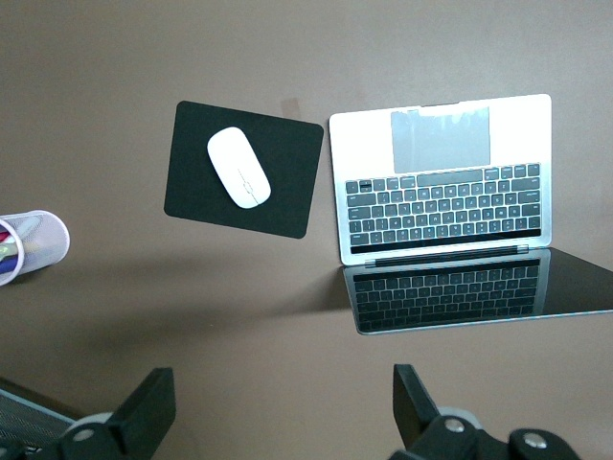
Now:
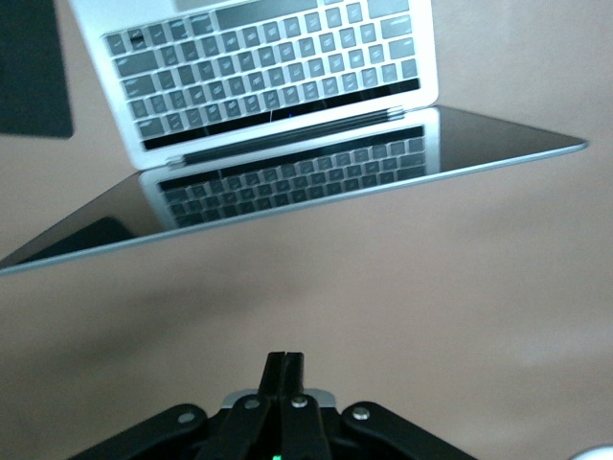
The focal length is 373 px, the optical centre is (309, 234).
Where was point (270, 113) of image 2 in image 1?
[440, 239]
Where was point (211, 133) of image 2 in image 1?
[398, 247]
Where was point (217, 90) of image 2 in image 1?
[409, 221]
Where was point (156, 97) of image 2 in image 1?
[369, 220]
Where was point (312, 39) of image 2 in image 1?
[475, 198]
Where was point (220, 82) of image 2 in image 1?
[413, 217]
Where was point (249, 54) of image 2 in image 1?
[434, 202]
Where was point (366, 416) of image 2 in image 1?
on the gripper
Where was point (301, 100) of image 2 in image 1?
[461, 233]
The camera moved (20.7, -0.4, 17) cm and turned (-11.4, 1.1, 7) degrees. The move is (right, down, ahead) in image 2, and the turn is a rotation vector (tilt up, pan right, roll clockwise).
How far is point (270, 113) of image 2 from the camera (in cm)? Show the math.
Same point in image 1: (440, 239)
Lens distortion: small
Corrected for the turn = (440, 239) rotated by (11.4, -1.1, -7) degrees = (430, 148)
Parallax in x = 430 - 270 = 160 px
Pixels from centre = 430 - 309 = 121 px
Depth = (focal length × move right - pixels from centre × move ahead) / parallax = (373 × 20.7 - 121 × 17) / 160 = (7721.1 - 2057) / 160 = 5664.1 / 160 = 35.4 cm
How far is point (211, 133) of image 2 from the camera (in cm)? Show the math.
Same point in image 1: (398, 247)
Lens distortion: small
Corrected for the turn = (398, 247) rotated by (11.4, -1.1, -7) degrees = (388, 162)
Parallax in x = 388 - 211 = 177 px
Pixels from centre = 388 - 309 = 79 px
Depth = (focal length × move right - pixels from centre × move ahead) / parallax = (373 × 20.7 - 79 × 17) / 177 = (7721.1 - 1343) / 177 = 6378.1 / 177 = 36.0 cm
